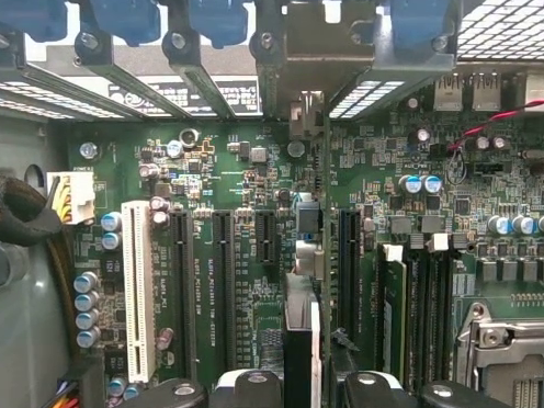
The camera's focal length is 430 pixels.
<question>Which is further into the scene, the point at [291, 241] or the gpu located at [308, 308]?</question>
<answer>the point at [291, 241]</answer>
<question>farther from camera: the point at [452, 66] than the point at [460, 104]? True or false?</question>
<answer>false</answer>
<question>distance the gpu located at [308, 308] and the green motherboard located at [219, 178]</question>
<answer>approx. 9.1 centimetres</answer>
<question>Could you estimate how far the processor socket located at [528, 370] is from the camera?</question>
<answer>approx. 21.6 centimetres</answer>
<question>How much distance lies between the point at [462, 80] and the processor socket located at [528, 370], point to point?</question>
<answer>approx. 15.1 centimetres</answer>
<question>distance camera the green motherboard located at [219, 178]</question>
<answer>approx. 21.2 centimetres</answer>
